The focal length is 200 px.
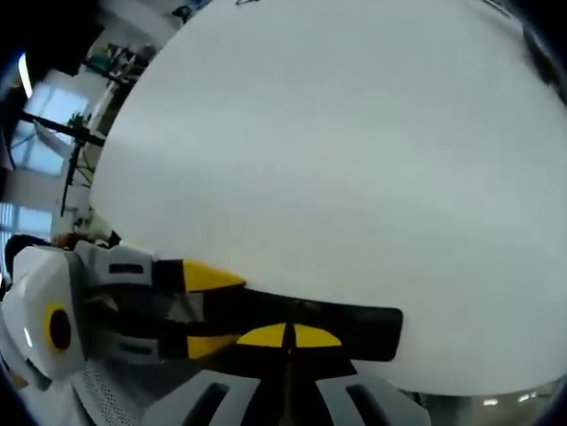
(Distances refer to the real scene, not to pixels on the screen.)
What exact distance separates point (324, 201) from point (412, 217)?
0.212 ft

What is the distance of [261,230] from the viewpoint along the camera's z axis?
0.523 feet

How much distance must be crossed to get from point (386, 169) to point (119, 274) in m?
0.189

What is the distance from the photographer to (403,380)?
90 millimetres

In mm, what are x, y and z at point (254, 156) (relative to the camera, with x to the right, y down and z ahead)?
(-26, -51, 176)

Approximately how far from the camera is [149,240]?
8.66 inches

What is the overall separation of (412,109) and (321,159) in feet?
0.306

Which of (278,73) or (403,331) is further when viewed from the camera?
(278,73)

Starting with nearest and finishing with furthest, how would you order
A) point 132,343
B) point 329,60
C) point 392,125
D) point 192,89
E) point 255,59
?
1. point 132,343
2. point 392,125
3. point 329,60
4. point 255,59
5. point 192,89

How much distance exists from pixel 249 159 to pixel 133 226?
21.9 centimetres

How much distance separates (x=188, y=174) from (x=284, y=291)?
16.1 cm

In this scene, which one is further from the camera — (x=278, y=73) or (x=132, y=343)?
(x=278, y=73)

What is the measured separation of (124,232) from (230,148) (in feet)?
0.784

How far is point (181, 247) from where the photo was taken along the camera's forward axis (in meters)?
0.191

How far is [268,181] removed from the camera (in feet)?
0.543

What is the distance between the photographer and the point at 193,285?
107mm

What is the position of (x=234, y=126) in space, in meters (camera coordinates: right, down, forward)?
(-0.051, -0.091, 0.194)

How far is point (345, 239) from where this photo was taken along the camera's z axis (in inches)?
5.25

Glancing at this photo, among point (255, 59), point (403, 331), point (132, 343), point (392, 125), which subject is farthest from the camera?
point (255, 59)

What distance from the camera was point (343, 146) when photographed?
0.480 ft

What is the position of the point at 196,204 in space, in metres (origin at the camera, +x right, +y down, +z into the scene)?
(-0.089, -0.010, 0.193)

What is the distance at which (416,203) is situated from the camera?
118 millimetres

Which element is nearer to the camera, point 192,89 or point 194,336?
point 194,336
